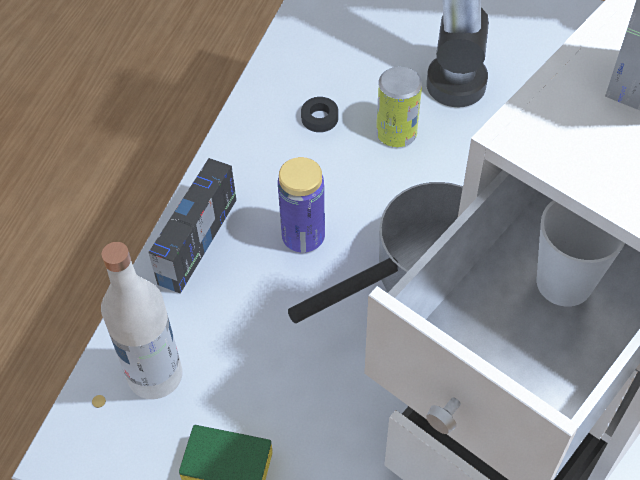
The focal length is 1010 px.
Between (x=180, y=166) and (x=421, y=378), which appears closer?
(x=421, y=378)

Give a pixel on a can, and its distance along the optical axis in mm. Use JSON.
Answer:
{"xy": [398, 106], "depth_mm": 1517}

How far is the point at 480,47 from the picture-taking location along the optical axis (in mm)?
1538

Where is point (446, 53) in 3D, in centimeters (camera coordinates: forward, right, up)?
(156.0, 19.6, 28.9)

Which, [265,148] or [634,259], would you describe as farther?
[265,148]

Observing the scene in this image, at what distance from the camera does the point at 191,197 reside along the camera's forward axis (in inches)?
56.81

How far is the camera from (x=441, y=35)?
1563 mm

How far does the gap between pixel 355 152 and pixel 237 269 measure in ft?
0.925

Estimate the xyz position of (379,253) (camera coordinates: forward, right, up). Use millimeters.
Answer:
(1439, 85, -19)

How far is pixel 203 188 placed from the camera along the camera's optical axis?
1.452 metres

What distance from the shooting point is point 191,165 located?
1588 millimetres

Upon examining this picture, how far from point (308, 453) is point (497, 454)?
1.502 feet

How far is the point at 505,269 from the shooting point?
104.6cm

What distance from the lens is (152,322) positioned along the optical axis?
3.978 ft

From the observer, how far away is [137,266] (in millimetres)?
1482

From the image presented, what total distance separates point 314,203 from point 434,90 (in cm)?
36.8

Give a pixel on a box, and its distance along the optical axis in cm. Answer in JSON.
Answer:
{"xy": [193, 225], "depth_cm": 141.5}

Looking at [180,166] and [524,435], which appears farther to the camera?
[180,166]

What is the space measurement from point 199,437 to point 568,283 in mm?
547
